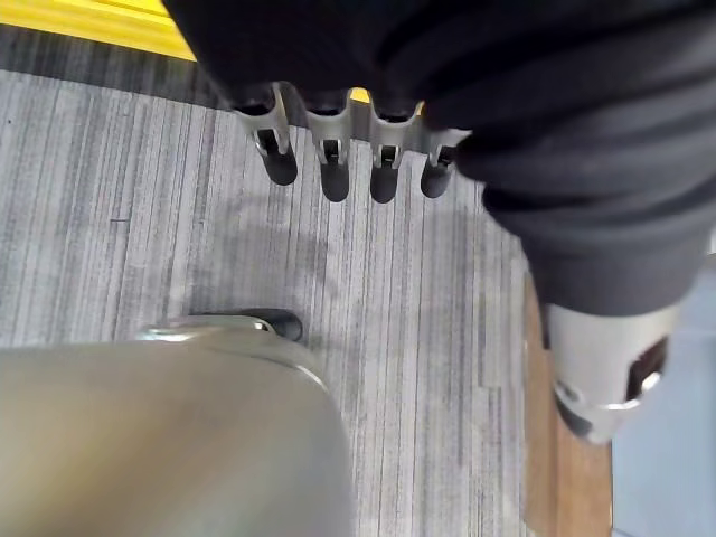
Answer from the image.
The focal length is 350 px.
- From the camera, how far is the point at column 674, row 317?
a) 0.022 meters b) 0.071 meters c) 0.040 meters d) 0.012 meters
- b
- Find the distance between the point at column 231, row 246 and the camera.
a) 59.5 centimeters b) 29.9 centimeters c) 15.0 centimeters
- a
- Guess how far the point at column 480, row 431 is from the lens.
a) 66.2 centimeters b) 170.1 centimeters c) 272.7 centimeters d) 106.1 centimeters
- a
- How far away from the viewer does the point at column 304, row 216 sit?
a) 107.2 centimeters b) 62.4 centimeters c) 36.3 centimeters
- b
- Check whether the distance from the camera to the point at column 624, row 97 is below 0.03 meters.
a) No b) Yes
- a
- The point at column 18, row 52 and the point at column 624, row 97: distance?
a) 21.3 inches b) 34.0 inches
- b
